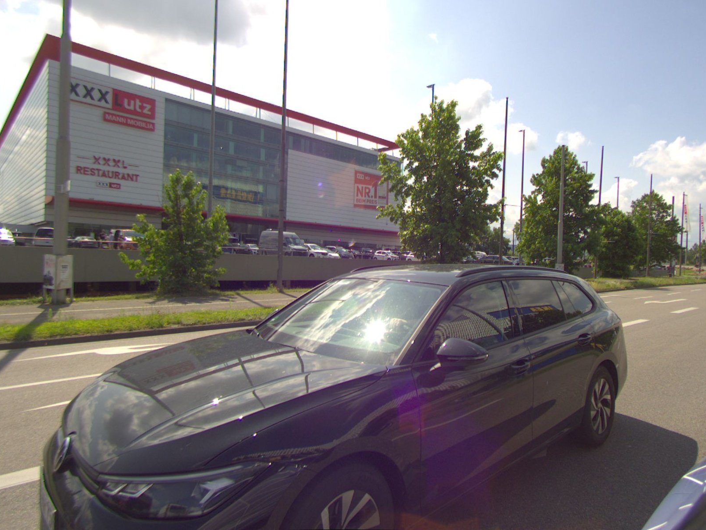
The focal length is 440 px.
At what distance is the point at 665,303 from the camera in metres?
16.9

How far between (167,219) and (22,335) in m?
8.20

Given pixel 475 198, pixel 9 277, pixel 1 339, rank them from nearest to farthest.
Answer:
pixel 1 339 < pixel 9 277 < pixel 475 198

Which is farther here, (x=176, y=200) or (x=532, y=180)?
(x=532, y=180)

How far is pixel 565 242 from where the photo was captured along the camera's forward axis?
1325 inches

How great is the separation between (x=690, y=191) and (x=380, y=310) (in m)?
74.3

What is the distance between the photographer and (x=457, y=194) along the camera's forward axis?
24102 mm

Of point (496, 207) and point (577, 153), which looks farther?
point (577, 153)

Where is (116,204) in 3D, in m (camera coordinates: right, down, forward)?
(-32.78, -8.06, 60.17)

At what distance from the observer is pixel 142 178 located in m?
67.9

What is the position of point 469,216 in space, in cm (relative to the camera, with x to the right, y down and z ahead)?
(607, -242, 2295)

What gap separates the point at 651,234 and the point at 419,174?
39246 millimetres

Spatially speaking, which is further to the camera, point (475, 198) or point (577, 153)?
point (577, 153)

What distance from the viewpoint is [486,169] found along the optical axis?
24.7 metres

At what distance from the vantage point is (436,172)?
23727 millimetres

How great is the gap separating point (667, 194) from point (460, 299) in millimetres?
61046

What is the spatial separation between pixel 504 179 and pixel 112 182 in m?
59.1

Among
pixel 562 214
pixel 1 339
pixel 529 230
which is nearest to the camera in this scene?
pixel 1 339

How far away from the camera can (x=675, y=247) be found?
52.2 meters

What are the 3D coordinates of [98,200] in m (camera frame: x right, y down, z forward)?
(-37.39, -9.14, 63.67)

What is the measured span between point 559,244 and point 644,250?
1099 inches

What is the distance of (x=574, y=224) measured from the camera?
34437 mm

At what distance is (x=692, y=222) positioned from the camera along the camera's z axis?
201ft
